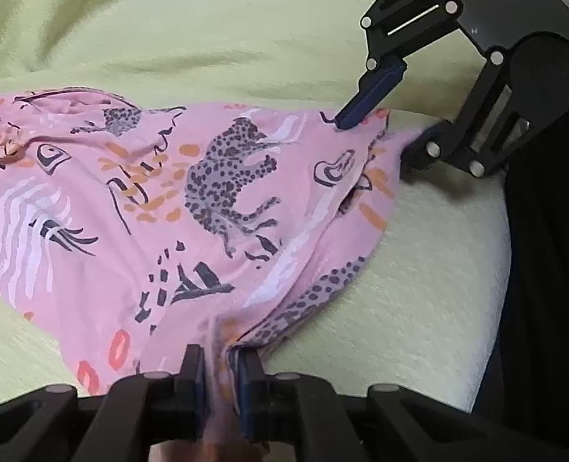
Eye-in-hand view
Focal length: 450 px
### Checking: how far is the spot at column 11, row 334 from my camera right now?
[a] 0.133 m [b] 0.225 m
b

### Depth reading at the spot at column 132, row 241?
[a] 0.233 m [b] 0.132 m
a

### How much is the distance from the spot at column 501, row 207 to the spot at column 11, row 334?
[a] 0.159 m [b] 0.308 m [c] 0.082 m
b

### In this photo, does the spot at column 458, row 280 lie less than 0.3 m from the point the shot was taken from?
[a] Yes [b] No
a

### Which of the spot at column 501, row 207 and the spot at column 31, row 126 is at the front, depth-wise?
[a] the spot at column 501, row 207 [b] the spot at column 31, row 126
a

